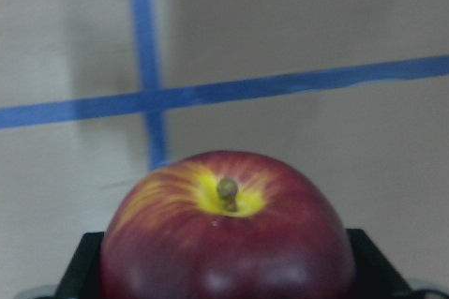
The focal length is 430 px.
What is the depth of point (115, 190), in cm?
23.4
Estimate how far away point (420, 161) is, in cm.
24.4
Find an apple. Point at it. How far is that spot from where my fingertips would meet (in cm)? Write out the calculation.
Where the fingertips would meet: pixel (220, 244), depth ≈ 16.0 cm
Apple: pixel (220, 231), depth ≈ 11.5 cm
Forward = object depth - fingertip depth = 11.5 - 16.0 = -4.5 cm
Right of the fingertips ≈ -0.4 cm
Down from the fingertips ≈ -2.0 cm
Total distance = sqrt(forward^2 + right^2 + down^2) = sqrt((-4.5)^2 + (-0.4)^2 + (-2.0)^2) = 4.9 cm
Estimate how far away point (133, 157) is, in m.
0.230
